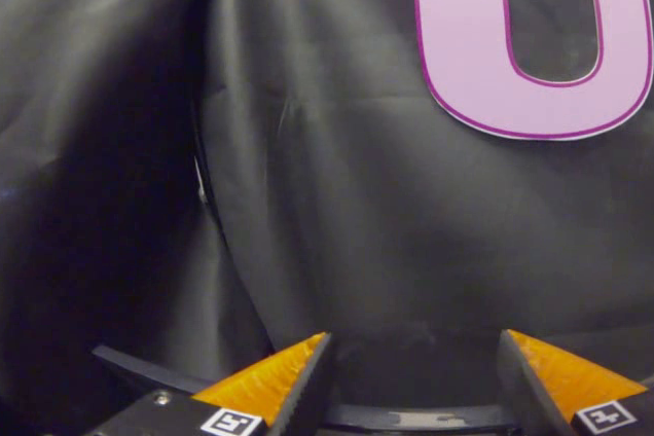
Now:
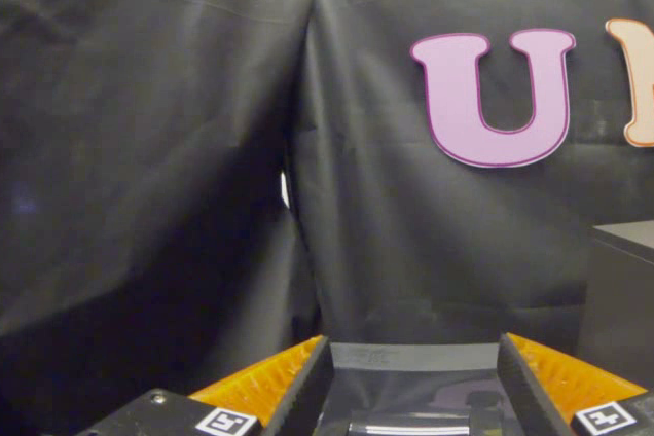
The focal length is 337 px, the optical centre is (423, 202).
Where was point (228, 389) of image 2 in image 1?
on the gripper
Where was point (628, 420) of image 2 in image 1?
on the gripper
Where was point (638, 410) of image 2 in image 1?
on the gripper
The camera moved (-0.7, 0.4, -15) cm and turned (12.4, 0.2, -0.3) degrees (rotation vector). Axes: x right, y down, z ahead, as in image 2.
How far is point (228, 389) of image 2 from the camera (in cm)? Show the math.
In image 1: it moves with the camera, so can't triangulate
Depth ≈ 8.3 cm
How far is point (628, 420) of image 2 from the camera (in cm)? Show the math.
In image 1: it moves with the camera, so can't triangulate
Depth ≈ 5.8 cm
